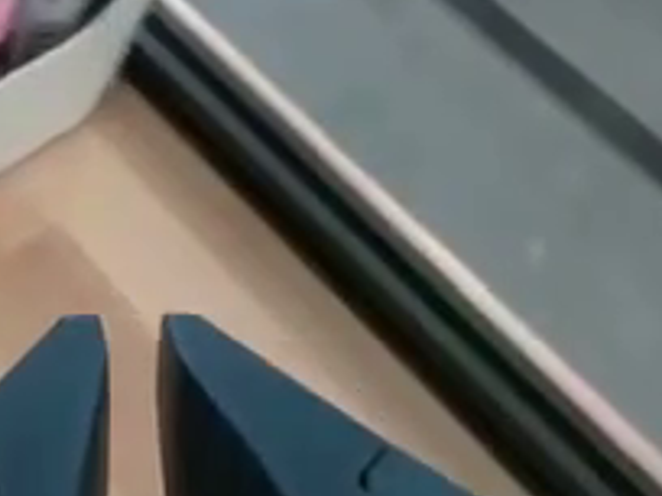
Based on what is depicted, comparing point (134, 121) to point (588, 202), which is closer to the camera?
point (134, 121)

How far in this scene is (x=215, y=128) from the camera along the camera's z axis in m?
0.33

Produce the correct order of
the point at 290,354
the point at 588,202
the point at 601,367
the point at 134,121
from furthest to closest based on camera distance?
1. the point at 588,202
2. the point at 601,367
3. the point at 134,121
4. the point at 290,354

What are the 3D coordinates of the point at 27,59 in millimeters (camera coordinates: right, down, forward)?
(-82, -51, 277)

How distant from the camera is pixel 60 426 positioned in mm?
78

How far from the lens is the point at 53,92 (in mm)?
287

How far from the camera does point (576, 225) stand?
1550 millimetres

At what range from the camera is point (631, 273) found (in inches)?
60.62

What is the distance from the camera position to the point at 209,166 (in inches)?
13.31

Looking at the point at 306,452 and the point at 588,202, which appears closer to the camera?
the point at 306,452

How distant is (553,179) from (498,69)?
0.19m

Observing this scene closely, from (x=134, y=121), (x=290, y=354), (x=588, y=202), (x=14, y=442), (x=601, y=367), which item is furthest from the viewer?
(x=588, y=202)

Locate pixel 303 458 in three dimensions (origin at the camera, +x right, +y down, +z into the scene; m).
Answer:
(-0.002, 0.015, 0.077)

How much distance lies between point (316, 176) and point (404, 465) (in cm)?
25.6

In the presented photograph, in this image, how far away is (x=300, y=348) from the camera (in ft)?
1.04

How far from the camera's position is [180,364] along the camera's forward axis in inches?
3.87

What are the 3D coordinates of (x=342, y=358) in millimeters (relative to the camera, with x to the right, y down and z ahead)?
(2, 32, 322)

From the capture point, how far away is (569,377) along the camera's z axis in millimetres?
331

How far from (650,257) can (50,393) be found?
1.54 metres

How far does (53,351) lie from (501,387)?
0.788 feet

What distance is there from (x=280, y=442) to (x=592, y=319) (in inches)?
56.60

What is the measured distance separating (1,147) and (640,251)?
136.7 centimetres
